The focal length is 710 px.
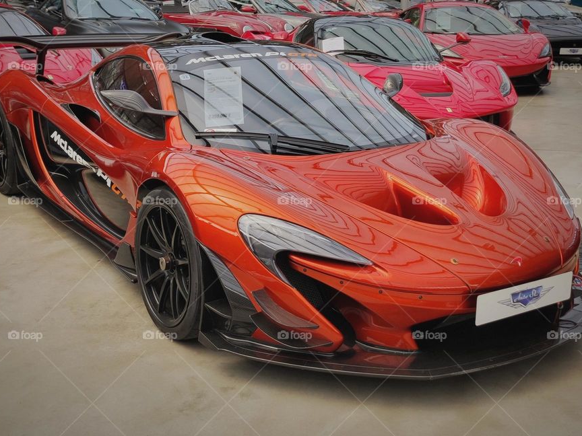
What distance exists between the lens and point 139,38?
4379 millimetres

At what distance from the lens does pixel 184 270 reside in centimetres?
280

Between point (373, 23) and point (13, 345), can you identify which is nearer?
point (13, 345)

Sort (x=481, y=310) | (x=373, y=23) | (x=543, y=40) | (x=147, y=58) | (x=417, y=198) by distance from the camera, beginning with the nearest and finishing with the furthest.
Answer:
(x=481, y=310), (x=417, y=198), (x=147, y=58), (x=373, y=23), (x=543, y=40)

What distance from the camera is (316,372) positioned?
264cm

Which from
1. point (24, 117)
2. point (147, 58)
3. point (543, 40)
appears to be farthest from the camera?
point (543, 40)

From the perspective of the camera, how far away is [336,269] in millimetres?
2369

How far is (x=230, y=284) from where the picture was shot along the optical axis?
252 cm

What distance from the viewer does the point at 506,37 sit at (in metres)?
8.77

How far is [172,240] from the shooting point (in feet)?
9.16

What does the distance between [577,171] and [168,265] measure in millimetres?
3811

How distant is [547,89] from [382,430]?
26.2 feet

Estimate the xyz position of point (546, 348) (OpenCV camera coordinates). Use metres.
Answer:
(0.90, 0.46, 2.51)

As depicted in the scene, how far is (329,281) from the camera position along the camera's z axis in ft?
7.77

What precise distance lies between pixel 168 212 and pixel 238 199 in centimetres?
36

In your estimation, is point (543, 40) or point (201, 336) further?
point (543, 40)

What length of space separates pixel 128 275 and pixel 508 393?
1669 mm

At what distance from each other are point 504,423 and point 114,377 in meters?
1.41

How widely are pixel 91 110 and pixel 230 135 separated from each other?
988 millimetres

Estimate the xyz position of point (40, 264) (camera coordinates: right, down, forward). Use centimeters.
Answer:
(-132, 24, 374)

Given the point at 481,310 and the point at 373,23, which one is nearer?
the point at 481,310

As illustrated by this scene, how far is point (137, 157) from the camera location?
3169 mm

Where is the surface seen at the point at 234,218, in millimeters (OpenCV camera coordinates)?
(-201, 1, 2535)
